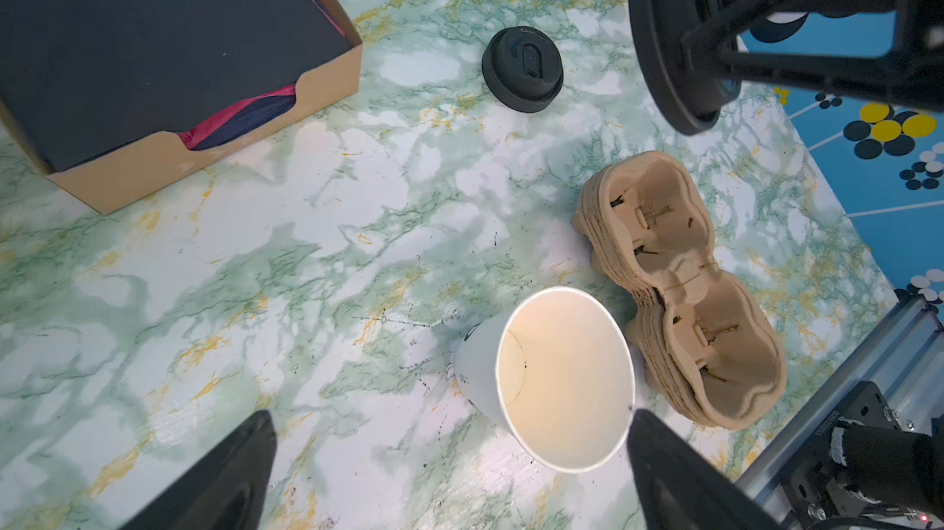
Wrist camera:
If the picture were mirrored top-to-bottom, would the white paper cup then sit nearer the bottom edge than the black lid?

no

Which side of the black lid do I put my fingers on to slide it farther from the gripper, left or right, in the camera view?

left

